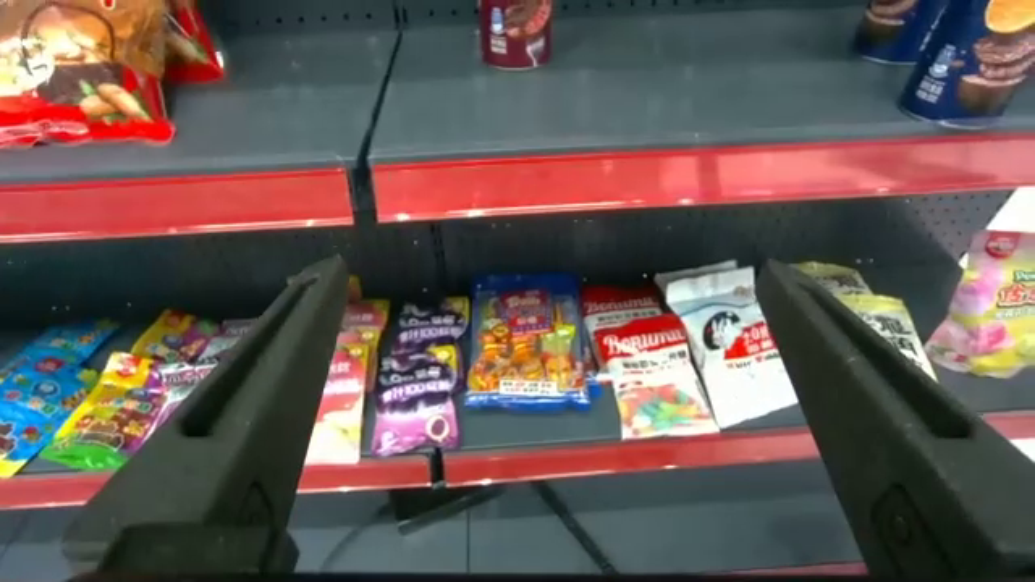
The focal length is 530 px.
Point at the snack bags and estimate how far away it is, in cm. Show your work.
Pixel: (518, 330)
Opposite edges: (473, 342), (581, 342)
Size in the image = 581 − 473 = 108 px
Actual size ≈ 14.8 cm
Depth = focal length × actual size ÷ size in the image = 530 × 14.8 ÷ 108 = 72.6 cm
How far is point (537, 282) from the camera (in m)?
0.815
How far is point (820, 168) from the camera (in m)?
0.388
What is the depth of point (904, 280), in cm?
86.8
